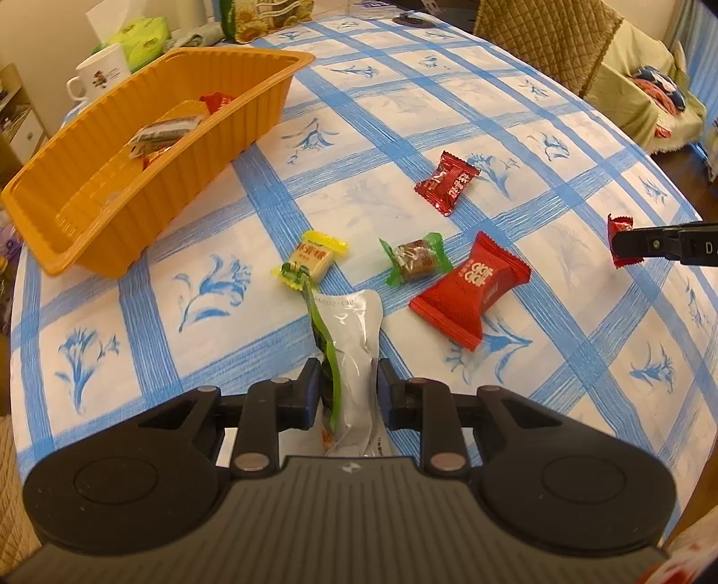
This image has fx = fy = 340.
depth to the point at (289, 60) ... 25.7 cm.
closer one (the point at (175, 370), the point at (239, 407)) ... The point at (239, 407).
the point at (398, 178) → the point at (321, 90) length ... 17.2 cm.
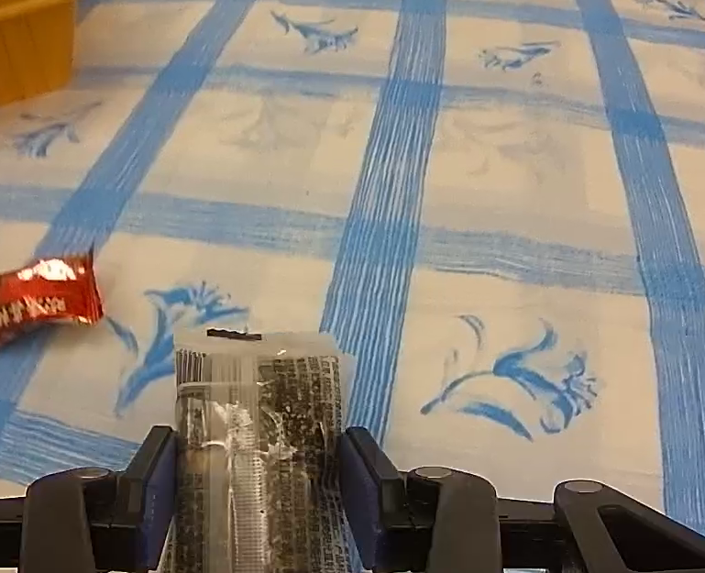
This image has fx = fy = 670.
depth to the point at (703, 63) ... 36.9 cm.
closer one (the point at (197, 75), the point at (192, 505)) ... The point at (192, 505).
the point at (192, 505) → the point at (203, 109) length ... 24.1 cm.
